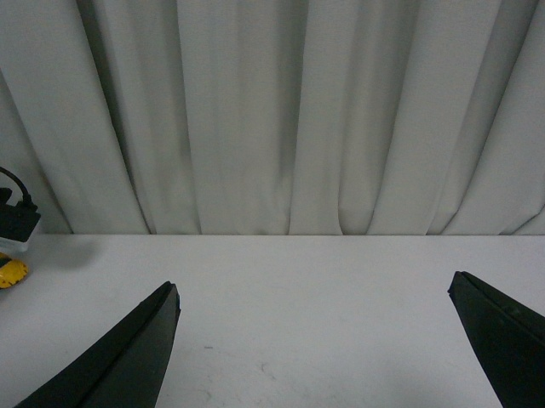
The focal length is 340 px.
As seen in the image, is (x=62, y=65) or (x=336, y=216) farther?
(x=336, y=216)

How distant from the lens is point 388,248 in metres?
0.532

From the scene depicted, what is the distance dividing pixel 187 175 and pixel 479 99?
0.409 metres

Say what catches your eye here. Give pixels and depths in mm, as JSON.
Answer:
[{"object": "car", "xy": [11, 272], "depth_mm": 462}]

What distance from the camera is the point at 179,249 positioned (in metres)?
0.536

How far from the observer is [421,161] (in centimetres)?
46.0

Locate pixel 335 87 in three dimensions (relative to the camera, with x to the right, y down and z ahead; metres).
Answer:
(0.075, -0.145, 0.404)

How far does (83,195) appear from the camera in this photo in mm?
523

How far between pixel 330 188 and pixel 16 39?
16.85 inches

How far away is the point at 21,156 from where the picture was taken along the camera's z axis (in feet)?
1.612

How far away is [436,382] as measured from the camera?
342 mm

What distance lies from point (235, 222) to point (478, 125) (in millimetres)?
374

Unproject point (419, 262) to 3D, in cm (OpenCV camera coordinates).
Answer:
(21.8, 8.1, 50.3)

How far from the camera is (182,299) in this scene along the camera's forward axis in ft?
1.466

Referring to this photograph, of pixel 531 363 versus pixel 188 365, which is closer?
pixel 531 363

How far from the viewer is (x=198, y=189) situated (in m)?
0.507

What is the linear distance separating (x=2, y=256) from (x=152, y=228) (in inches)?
8.12
